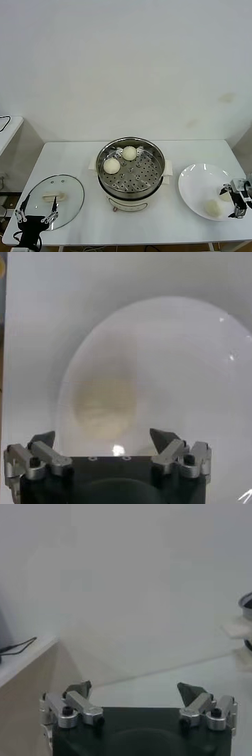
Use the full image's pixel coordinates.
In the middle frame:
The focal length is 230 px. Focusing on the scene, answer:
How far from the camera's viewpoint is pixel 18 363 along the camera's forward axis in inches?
11.23

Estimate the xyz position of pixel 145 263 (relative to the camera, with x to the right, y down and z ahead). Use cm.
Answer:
(2.6, -16.0, 33.6)

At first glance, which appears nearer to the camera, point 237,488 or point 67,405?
point 67,405

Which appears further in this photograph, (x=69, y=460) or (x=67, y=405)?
(x=67, y=405)

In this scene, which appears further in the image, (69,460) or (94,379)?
(94,379)

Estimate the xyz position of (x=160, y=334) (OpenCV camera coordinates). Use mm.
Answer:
(45, -58, 327)

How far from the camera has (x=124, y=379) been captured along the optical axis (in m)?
0.315

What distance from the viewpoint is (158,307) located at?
12.13 inches

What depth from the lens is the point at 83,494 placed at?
4.92 inches

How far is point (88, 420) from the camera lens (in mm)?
293

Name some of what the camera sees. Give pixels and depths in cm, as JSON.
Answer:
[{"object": "bun", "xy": [104, 406], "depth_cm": 30.2}]

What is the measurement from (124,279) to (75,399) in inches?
6.98

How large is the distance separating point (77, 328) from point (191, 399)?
0.187 m

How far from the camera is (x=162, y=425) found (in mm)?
334

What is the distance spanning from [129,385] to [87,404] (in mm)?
64

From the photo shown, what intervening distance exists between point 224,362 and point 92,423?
20.7cm

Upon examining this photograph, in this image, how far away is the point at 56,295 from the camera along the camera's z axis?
30.1 cm

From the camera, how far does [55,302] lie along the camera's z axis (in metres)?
0.300
